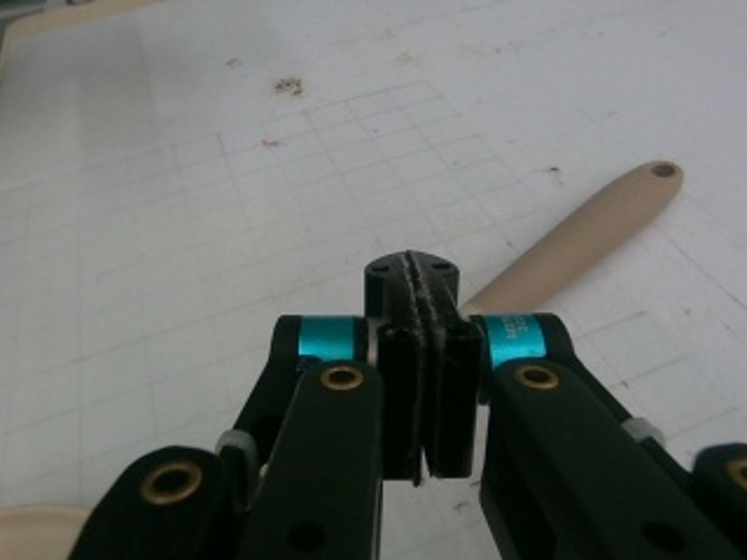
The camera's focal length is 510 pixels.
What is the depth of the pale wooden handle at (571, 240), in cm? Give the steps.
Actual size ≈ 1.8 cm
Opposite edges: (559, 224), (590, 265)
Size in pixels = √((590 − 559)² + (265 − 224)²) = 51 px
Distance from the camera = focal length × actual size ÷ size in pixels = 510 × 1.8 ÷ 51 = 18.0 cm
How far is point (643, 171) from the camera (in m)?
0.20
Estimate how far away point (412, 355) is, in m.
0.07
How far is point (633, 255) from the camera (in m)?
0.19
